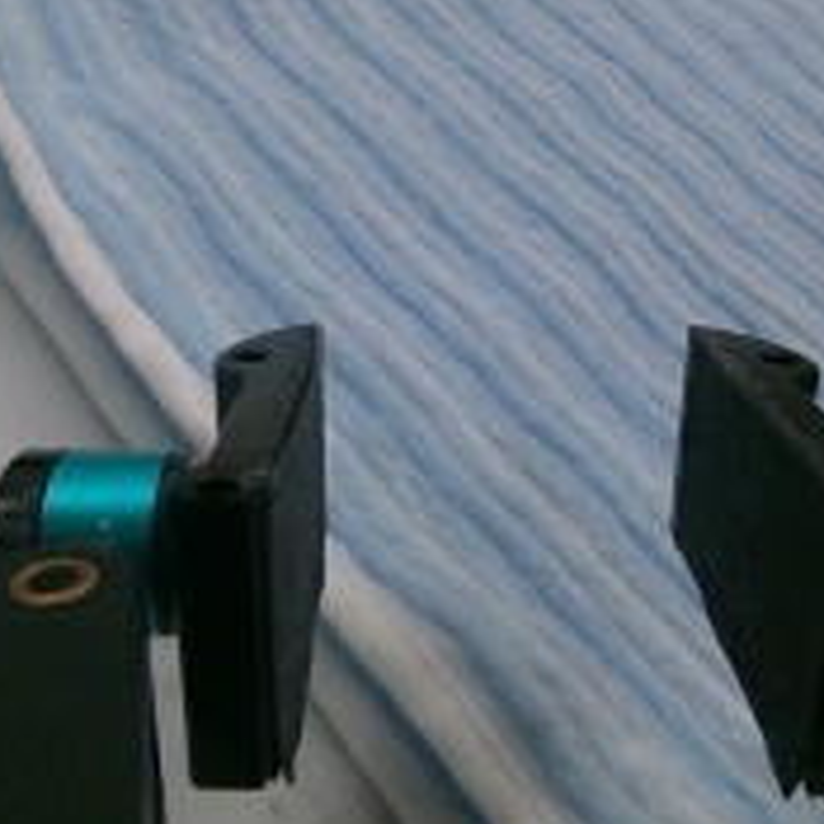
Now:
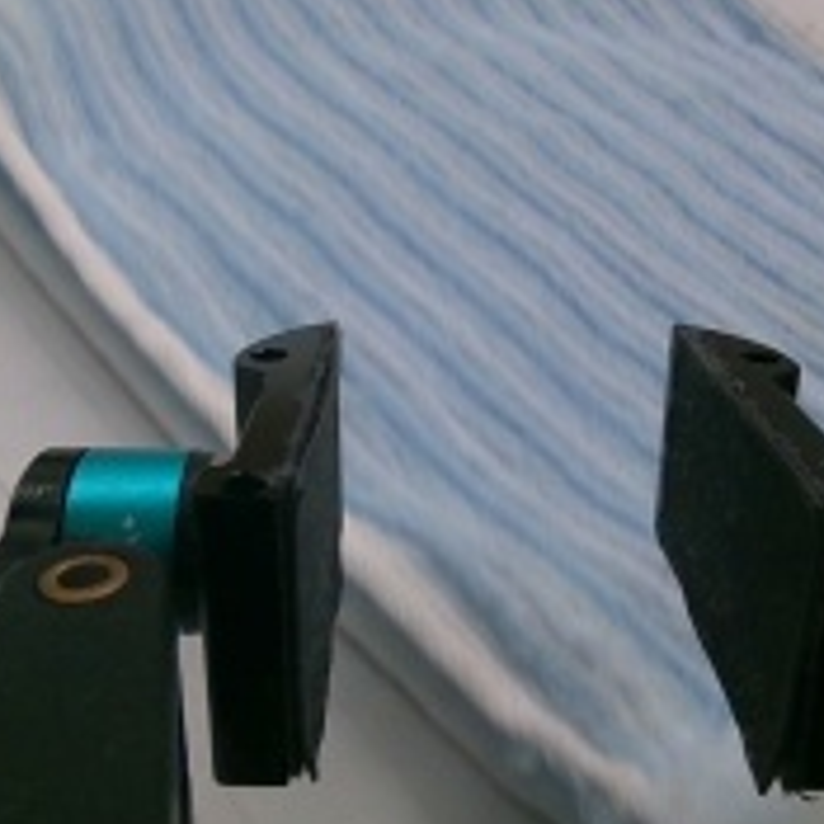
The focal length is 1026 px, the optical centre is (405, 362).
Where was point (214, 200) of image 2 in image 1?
[572, 573]
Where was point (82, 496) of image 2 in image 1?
on the gripper
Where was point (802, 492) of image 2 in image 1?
on the gripper
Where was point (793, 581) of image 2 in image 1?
on the gripper
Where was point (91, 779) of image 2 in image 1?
on the gripper
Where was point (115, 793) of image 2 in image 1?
on the gripper
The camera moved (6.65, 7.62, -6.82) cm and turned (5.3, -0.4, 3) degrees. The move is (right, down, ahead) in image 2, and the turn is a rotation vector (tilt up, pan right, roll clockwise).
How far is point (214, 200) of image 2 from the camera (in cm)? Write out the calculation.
Match in image 1: (572, 573)
Lens distortion: small
With the camera's turn undone = (572, 573) rotated by (-5.3, 0.4, -3) degrees = (597, 665)
Shift in y = 665 − 200 = 465 px
Pixels from centre = 665 − 362 = 303 px
Depth = (focal length × move down − pixels from centre × move ahead) / shift = (1026 × 7.62 − 303 × (-6.82)) / 465 = (7818.12 − (-2066.46)) / 465 = 9884.58 / 465 = 21.3 cm
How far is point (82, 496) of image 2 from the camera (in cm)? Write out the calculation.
Match in image 1: it moves with the camera, so can't triangulate
Estimated depth ≈ 7.8 cm
